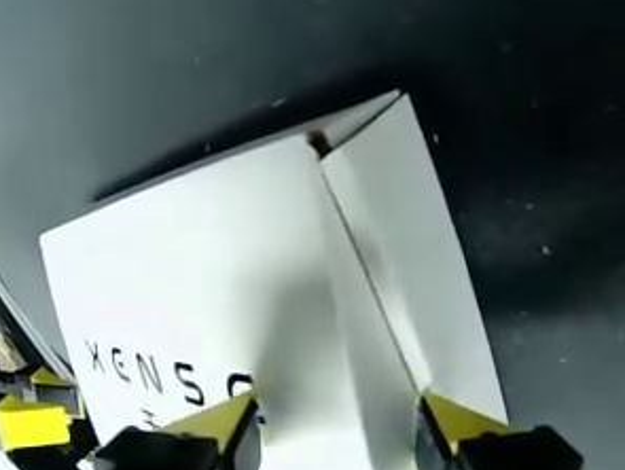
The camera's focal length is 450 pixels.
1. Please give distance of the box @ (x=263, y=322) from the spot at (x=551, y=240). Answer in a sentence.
It comes to 3.1 inches.
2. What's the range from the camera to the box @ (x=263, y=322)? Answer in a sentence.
It's about 4.3 inches away.
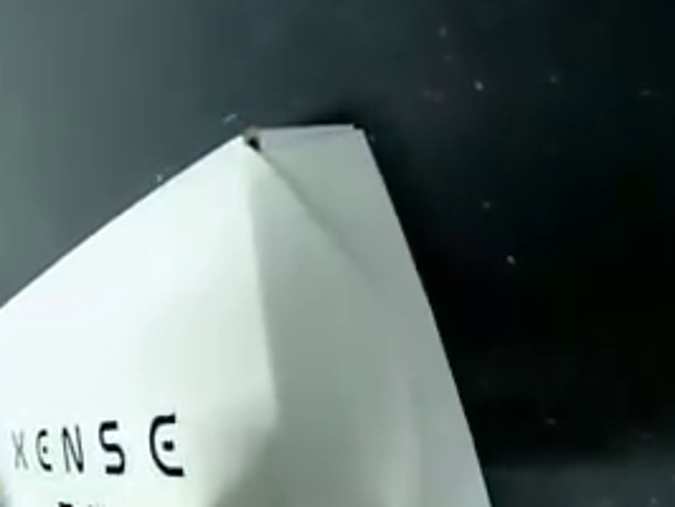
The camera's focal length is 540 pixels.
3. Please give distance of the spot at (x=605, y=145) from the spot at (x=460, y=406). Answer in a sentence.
It comes to 3.1 inches.
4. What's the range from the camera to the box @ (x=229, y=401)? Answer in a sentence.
It's about 4.4 inches away.
